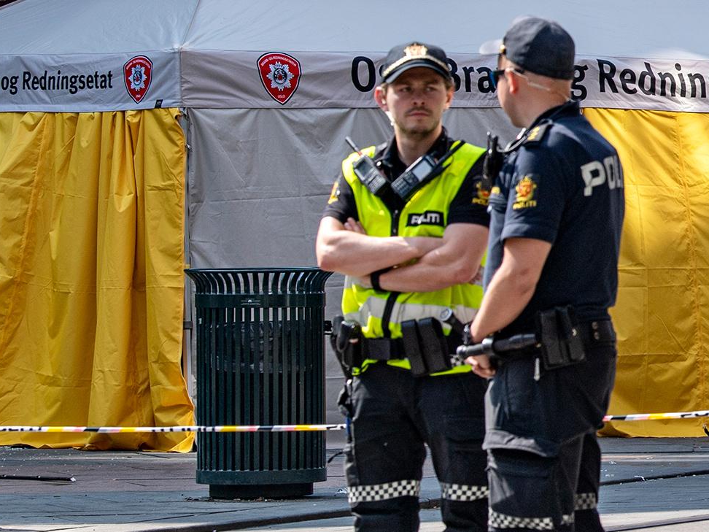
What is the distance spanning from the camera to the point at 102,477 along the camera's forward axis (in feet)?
60.9

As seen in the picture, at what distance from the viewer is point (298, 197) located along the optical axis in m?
22.1

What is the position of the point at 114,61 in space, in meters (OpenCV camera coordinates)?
(-1.87, -1.59, 21.79)

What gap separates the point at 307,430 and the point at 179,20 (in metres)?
7.57

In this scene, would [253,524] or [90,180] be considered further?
[90,180]

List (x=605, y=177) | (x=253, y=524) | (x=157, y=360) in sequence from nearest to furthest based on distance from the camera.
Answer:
(x=605, y=177) < (x=253, y=524) < (x=157, y=360)

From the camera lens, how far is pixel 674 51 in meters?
23.3

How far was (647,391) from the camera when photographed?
2276 cm

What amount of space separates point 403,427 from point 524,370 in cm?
116

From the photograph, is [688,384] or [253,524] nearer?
[253,524]

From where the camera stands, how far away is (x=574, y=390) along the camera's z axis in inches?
309

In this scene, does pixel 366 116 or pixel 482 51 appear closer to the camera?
pixel 482 51

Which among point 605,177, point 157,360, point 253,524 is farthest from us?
point 157,360

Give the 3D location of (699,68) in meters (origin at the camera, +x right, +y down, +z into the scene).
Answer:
(2.84, -1.63, 23.09)

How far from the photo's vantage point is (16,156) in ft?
72.5

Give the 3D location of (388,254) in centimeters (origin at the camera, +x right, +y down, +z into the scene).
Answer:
(11, -4, 907)

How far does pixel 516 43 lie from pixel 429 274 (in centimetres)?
112

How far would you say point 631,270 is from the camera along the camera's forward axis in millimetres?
22700

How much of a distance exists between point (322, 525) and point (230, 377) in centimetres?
162

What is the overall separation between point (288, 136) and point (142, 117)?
1.22 m

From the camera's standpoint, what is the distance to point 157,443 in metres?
21.7

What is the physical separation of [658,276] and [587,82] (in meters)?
1.70

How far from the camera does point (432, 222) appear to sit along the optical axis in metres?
9.20
